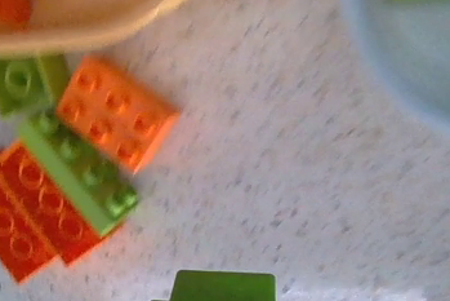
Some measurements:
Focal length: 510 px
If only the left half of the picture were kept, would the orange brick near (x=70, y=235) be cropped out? No
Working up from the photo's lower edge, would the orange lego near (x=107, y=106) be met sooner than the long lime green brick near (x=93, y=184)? No
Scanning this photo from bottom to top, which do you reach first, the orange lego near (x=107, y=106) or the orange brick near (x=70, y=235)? The orange brick
